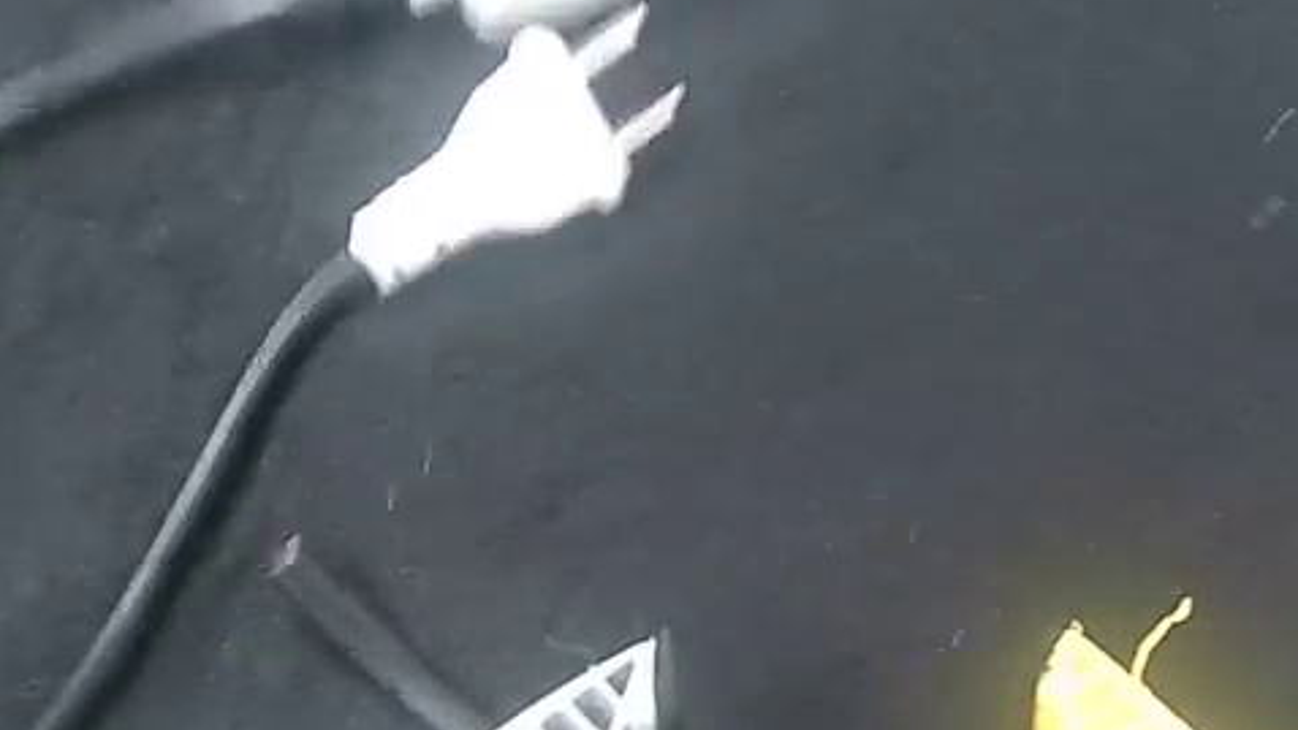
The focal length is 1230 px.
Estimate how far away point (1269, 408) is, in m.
0.219
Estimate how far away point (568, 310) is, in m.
0.189
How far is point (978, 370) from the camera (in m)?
0.206
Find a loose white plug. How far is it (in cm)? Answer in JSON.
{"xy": [501, 142], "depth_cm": 17.9}
